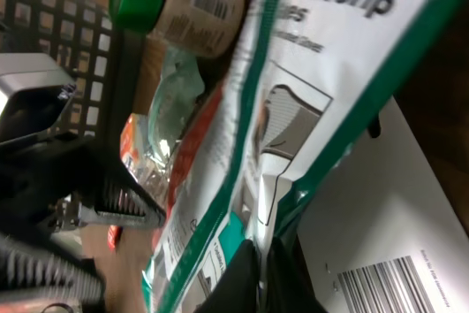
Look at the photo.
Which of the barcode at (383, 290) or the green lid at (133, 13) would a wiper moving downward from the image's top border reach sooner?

the green lid

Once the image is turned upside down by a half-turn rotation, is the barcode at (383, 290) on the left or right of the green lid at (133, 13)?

left

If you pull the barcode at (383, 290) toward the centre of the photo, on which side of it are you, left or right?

left

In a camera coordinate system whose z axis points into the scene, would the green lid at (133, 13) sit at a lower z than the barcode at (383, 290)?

no

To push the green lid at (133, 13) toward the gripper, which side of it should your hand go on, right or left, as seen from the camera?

left

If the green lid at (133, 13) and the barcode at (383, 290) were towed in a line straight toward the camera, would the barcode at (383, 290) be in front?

yes

